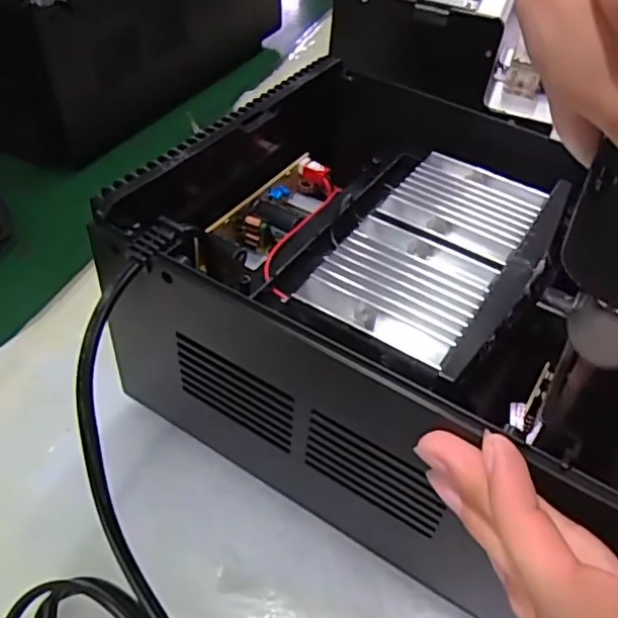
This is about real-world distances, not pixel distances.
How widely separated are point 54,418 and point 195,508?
0.092 metres

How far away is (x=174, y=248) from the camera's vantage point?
241mm

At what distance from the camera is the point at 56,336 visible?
36.6 centimetres

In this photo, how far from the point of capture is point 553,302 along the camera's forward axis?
10.25 inches

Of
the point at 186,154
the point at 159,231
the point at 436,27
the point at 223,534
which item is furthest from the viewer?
the point at 436,27

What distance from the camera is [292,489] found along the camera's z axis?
0.291 m

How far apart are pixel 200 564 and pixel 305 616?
2.07 inches

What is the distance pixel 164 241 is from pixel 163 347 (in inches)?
3.57

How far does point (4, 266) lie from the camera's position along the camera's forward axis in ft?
1.467

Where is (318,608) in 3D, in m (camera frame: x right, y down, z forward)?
(0.004, 0.133, 0.279)

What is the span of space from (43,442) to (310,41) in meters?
0.546

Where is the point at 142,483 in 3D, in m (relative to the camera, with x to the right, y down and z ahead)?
(-0.082, 0.086, 0.309)

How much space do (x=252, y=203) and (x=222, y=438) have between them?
119 mm

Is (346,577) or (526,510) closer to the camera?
(526,510)

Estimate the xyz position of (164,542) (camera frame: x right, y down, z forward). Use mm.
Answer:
(-67, 108, 291)

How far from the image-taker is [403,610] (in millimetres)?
280

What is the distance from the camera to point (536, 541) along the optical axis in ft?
0.536

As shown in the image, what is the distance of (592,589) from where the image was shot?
155mm

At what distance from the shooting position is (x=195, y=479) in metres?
0.316

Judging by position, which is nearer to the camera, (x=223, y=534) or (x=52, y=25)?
(x=223, y=534)

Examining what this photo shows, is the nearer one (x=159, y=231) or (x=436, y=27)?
(x=159, y=231)

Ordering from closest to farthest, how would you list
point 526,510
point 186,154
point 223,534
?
1. point 526,510
2. point 186,154
3. point 223,534

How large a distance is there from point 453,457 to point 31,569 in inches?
7.86
